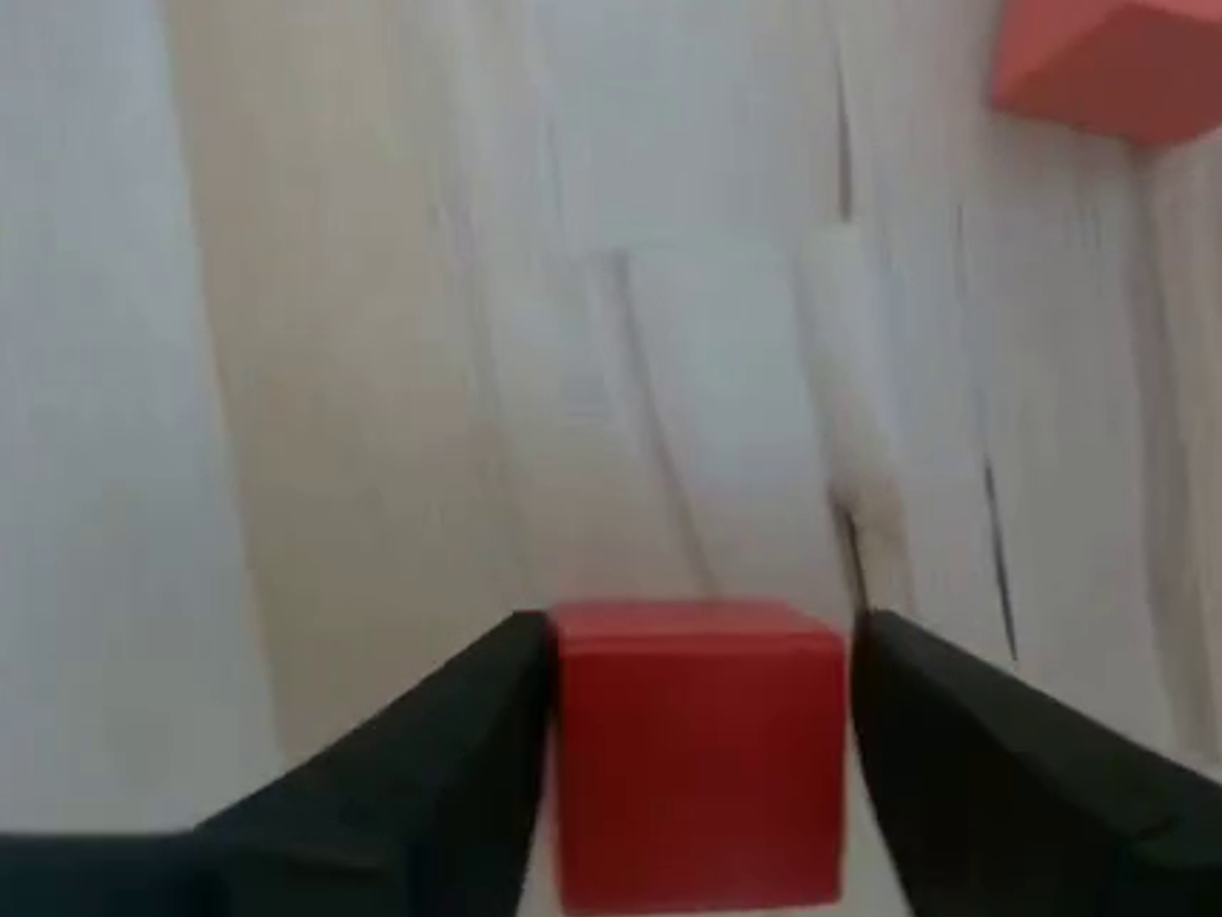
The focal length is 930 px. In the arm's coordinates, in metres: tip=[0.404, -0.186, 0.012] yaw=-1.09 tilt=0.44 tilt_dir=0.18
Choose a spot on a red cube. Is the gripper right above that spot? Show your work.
Red cube: at (702, 684)
Going straight down, the gripper lands at: (706, 652)
Offset right in the image ~ -0.004 m
Offset up in the image ~ -0.003 m
Image right, in the arm's axes = (cos(yaw), sin(yaw)) = (cos(-1.09), sin(-1.09)) = (0.462, -0.887)
Image up, in the arm's axes = (-sin(yaw), cos(yaw)) = (0.887, 0.462)
Move = offset right * image right + offset up * image up = -0.004 * (0.462, -0.887) + (-0.003) * (0.887, 0.462) = (-0.005, 0.002) m
Goal = tip + move = (0.404, -0.186) + (-0.005, 0.002) = (0.399, -0.184) m
Distance to move = sqrt((-0.005)**2 + 0.002**2) = 0.005 m
Lined up (within 0.02 m)? 0.005 < 0.02, so yes
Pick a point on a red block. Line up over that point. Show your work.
Red block: at (1137, 58)
Going straight down, the gripper lands at: (706, 652)
Offset right in the image ~ 0.052 m
Offset up in the image ~ 0.071 m
Image right, in the arm's axes = (cos(yaw), sin(yaw)) = (cos(-1.09), sin(-1.09)) = (0.462, -0.887)
Image up, in the arm's axes = (-sin(yaw), cos(yaw)) = (0.887, 0.462)
Move = offset right * image right + offset up * image up = 0.052 * (0.462, -0.887) + 0.071 * (0.887, 0.462) = (0.087, -0.013) m
Goal = tip + move = (0.404, -0.186) + (0.087, -0.013) = (0.491, -0.199) m
Distance to move = sqrt(0.087**2 + (-0.013)**2) = 0.088 m
Lined up before moving (within 0.02 m)? 0.088 >= 0.02, so no
